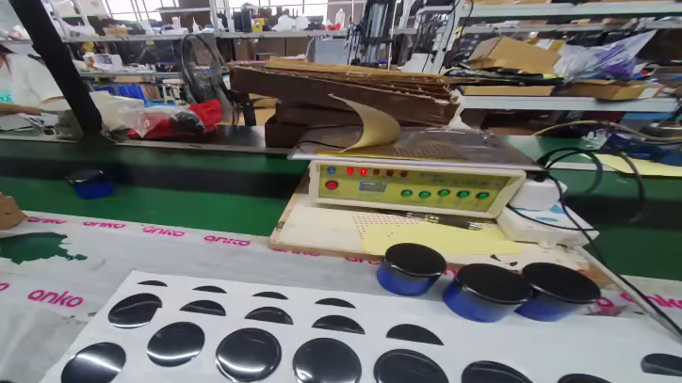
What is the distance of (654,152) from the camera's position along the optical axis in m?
0.86

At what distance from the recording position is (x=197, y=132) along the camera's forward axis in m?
0.81

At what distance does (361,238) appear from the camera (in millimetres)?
385

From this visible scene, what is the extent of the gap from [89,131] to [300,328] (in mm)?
905

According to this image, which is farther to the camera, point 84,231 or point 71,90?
point 71,90

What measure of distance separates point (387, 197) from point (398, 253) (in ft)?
0.48

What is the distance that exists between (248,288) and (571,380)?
0.956 feet

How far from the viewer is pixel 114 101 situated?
2.877 ft

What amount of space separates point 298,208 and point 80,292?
0.31 meters

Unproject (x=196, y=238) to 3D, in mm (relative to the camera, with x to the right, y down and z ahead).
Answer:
(-195, 82, 363)

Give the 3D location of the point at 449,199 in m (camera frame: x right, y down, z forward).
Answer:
(0.143, 0.019, 0.437)

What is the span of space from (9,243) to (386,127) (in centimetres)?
56.4

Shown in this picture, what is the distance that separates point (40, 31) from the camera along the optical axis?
60.9 centimetres

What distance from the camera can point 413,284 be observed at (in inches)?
11.98

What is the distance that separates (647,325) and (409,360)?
0.24 meters

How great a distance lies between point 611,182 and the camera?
2.459ft

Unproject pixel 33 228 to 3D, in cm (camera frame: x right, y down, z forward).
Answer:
(-44.1, 6.4, 34.2)

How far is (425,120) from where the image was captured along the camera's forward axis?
0.70 m

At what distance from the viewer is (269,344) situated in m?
0.23
